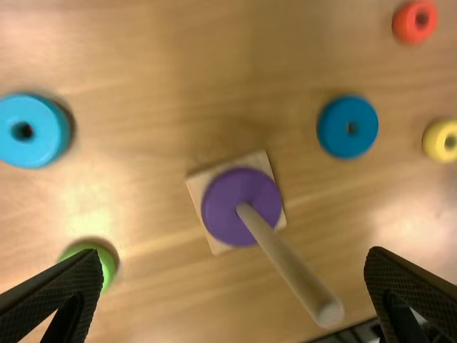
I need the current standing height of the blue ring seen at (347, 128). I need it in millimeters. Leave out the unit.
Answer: 21
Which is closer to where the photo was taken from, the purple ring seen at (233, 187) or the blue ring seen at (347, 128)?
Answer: purple ring
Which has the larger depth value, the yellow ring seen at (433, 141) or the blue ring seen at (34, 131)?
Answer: yellow ring
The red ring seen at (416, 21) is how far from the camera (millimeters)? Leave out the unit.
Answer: 291
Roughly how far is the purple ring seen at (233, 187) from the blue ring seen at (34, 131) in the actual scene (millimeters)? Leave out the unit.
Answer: 174
